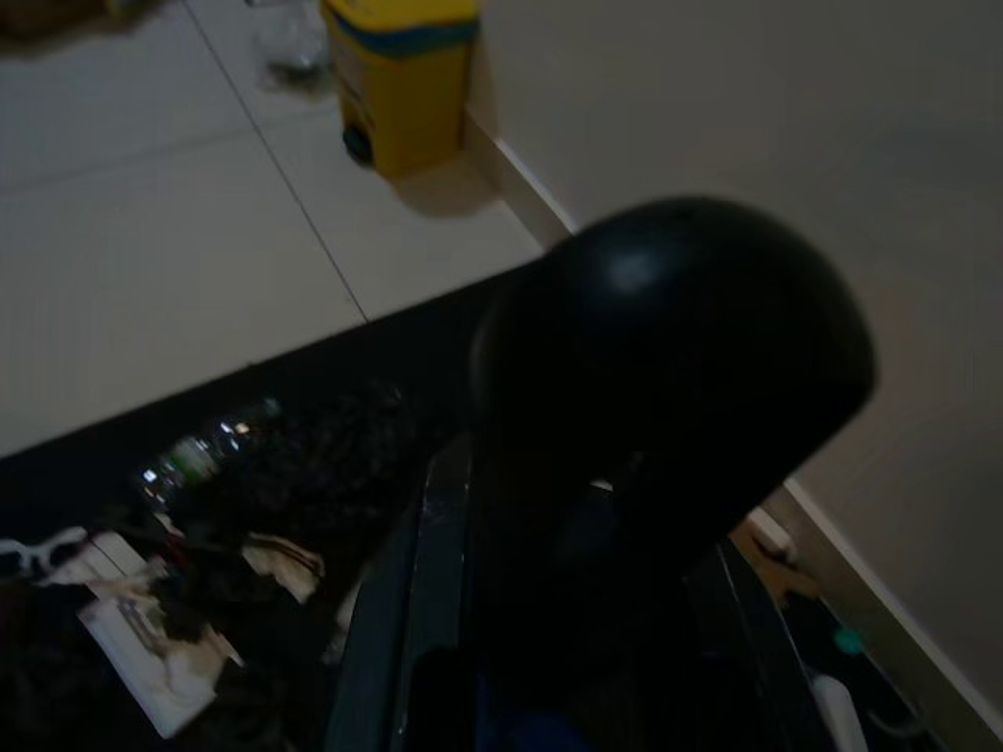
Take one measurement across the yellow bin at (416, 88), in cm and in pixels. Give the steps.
True size ≈ 22.3 cm
Edges: (339, 88), (464, 88)
Apparent size = 464 - 339 = 125 px
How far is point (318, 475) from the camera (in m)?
0.709
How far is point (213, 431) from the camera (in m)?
0.791
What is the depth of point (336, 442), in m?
0.732
